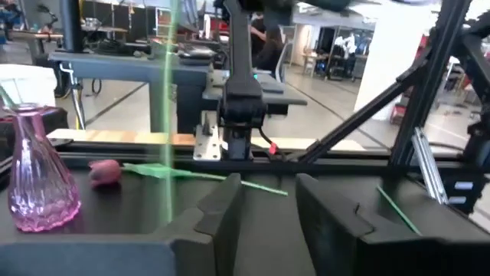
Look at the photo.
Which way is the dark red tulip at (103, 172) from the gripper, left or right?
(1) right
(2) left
2
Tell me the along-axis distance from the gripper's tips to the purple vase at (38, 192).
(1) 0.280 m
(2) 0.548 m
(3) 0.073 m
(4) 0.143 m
4
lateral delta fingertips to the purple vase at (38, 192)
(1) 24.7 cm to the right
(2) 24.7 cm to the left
2
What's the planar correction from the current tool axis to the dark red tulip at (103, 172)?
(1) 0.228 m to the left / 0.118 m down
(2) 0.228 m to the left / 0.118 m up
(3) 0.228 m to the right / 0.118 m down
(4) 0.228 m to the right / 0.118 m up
1
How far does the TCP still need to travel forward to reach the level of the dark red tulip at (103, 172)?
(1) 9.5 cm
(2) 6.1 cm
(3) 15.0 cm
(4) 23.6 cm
4
